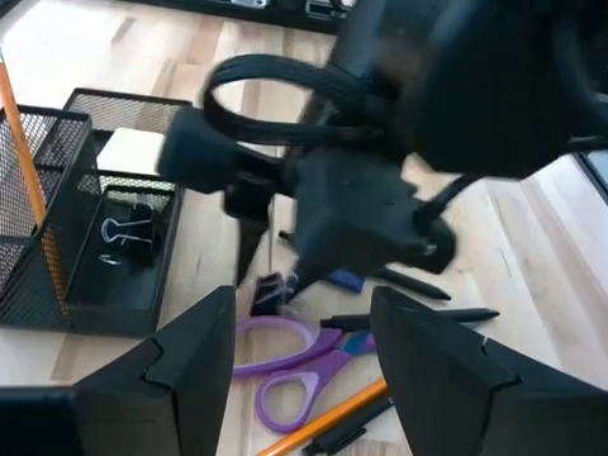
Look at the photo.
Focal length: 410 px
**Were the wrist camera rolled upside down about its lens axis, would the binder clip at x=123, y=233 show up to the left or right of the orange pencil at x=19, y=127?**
left

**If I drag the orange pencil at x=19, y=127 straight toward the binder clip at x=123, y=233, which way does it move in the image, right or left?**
right

